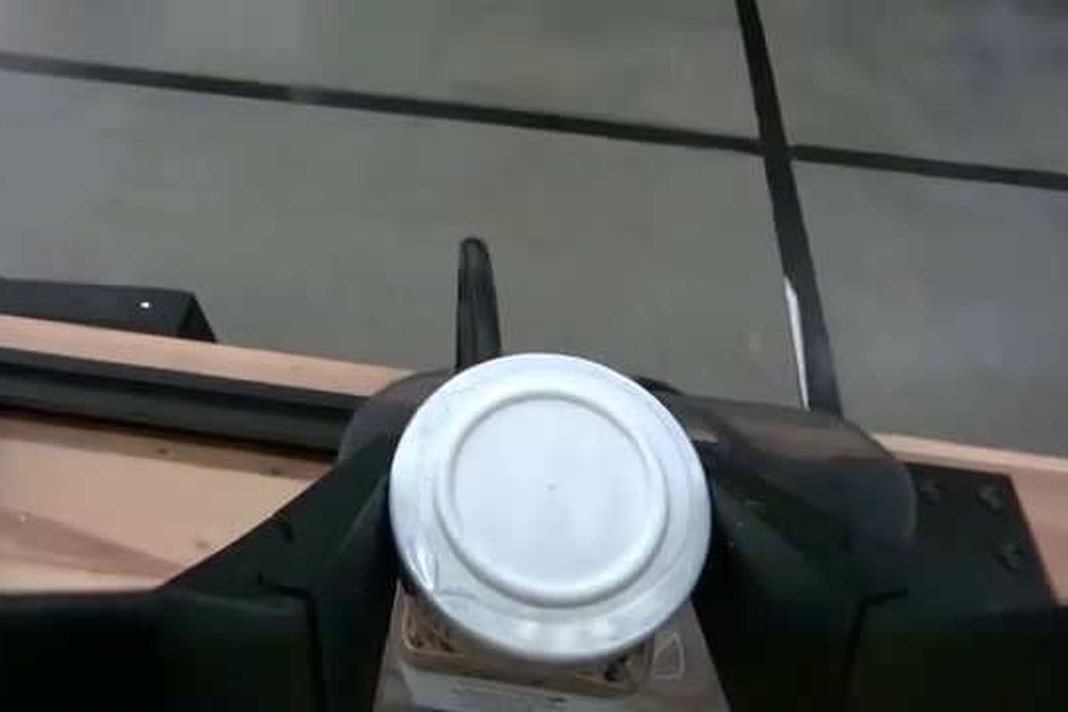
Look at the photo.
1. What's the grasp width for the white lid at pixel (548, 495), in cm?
A gripper closing on the white lid at pixel (548, 495) needs an opening of about 4.4 cm.
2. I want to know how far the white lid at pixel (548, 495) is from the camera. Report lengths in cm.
Looking through the camera, the white lid at pixel (548, 495) is about 8.7 cm away.
